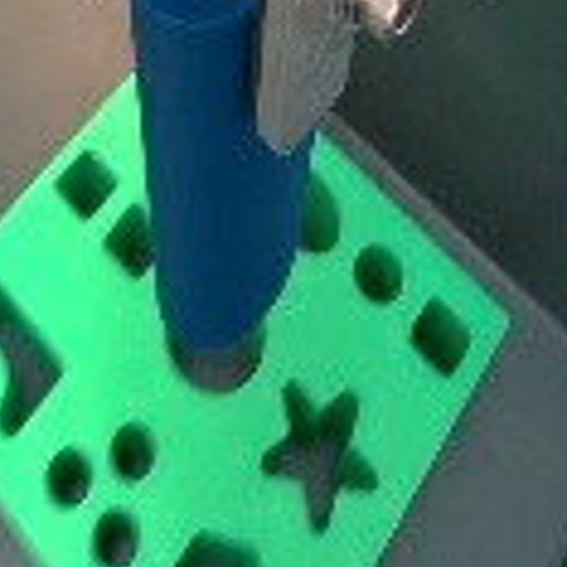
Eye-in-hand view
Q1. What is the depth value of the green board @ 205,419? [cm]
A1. 38.0 cm

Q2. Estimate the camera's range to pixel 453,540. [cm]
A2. 43.1 cm

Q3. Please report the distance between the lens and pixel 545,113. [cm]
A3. 42.8 cm

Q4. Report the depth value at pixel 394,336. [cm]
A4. 40.8 cm

